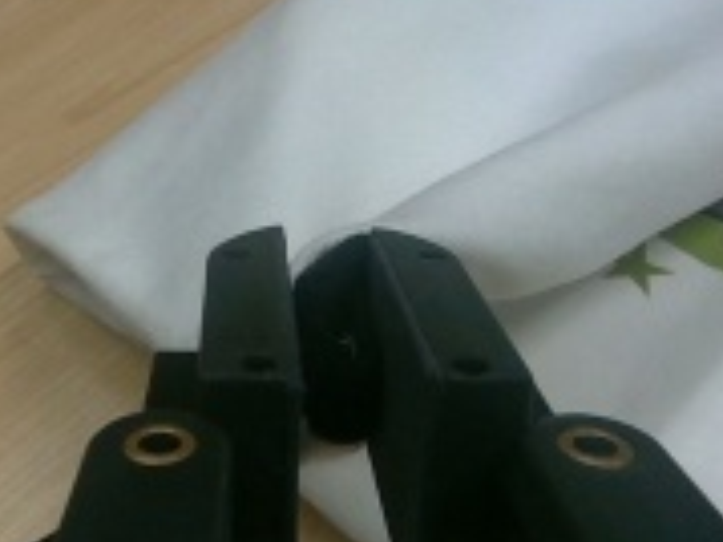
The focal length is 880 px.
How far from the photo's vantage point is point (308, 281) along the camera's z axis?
106mm

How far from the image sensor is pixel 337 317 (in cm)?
10.2

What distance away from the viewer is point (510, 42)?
18.3 centimetres

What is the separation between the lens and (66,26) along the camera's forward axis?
0.247m

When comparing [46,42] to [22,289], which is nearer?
[22,289]

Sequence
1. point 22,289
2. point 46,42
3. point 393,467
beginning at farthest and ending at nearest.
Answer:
point 46,42 → point 22,289 → point 393,467

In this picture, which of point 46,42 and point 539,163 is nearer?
point 539,163

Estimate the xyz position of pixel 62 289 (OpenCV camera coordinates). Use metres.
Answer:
(-0.061, 0.004, 0.173)

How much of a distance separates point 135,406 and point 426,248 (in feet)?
0.296

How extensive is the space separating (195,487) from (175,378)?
2.2 centimetres

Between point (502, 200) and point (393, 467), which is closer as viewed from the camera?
point (393, 467)

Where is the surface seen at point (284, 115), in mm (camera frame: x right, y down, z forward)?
(-15, -30, 168)

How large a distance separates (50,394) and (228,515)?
0.392 ft

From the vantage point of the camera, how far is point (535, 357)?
16.9cm

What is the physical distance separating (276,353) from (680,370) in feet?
0.361

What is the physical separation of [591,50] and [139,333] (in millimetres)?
106

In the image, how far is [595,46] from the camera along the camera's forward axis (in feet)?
0.601

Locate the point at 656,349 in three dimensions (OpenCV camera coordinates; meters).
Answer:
(0.054, 0.014, 0.172)

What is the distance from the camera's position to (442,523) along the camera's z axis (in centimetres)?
7.8

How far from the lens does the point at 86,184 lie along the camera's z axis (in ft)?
0.578

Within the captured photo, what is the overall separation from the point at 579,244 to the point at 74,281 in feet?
0.306

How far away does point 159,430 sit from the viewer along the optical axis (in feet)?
0.233

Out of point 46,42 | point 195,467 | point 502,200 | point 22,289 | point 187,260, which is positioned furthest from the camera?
point 46,42
